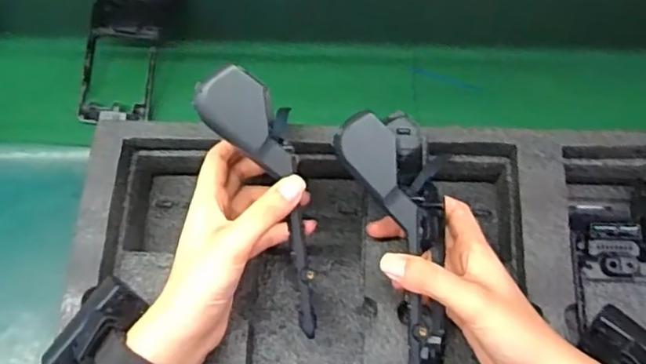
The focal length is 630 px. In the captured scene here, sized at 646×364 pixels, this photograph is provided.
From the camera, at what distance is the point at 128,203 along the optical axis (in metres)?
0.51

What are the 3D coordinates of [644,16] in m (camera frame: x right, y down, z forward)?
(0.456, -0.235, 0.890)

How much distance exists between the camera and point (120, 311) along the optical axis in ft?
1.36

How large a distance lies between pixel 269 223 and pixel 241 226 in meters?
0.02

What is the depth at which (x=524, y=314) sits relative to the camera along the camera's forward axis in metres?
0.38

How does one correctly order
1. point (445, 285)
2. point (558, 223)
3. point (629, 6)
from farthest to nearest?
1. point (629, 6)
2. point (558, 223)
3. point (445, 285)

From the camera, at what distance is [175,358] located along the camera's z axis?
1.287 ft

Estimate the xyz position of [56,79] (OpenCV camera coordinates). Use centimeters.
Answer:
(-29.0, -11.2, 68.4)

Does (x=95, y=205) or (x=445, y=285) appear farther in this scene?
(x=95, y=205)

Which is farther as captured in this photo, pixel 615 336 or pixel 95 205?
pixel 95 205

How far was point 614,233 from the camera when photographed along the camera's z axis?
1.603 feet

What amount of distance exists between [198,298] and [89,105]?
0.32 metres

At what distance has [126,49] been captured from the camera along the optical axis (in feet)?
2.07

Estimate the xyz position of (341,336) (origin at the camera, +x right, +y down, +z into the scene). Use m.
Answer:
(0.014, 0.115, 0.463)

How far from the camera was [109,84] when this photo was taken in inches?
24.95

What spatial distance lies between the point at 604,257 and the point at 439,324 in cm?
13.7

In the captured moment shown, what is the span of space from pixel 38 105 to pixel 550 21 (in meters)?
0.73

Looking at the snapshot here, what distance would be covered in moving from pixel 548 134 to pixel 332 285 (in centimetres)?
20.4

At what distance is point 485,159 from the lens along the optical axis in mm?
508

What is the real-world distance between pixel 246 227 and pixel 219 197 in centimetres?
5.0

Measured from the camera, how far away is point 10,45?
2.264 ft

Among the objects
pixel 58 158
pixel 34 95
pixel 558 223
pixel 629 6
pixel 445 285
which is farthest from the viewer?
pixel 629 6

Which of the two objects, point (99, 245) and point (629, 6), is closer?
point (99, 245)
